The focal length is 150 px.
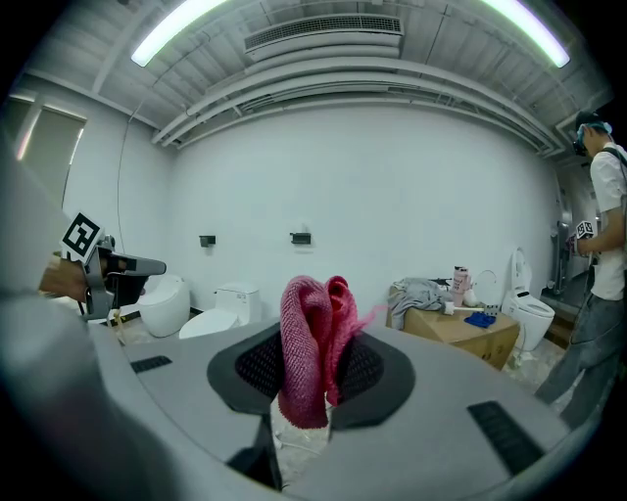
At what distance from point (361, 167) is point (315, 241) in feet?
2.467

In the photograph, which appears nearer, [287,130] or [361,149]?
[361,149]

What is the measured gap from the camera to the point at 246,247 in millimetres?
1380

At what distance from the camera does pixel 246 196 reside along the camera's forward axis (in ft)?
4.430

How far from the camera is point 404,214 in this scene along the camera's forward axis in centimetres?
111.8

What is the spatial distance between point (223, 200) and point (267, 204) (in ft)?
1.832

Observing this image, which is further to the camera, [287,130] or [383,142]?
[287,130]

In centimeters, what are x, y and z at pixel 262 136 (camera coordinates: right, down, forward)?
(-56.8, -116.9, 129.5)

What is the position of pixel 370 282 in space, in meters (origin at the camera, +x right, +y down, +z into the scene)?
(0.465, 0.298, 1.201)

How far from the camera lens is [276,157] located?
1.276 metres

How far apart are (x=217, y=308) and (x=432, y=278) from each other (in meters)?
1.881

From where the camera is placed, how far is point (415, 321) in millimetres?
668

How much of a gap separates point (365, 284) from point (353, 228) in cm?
48.7

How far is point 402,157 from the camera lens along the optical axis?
108.6 centimetres

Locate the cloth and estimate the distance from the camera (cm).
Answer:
(312, 344), 7.2 cm

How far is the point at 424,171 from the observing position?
105.7 cm

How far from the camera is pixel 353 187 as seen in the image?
1178mm
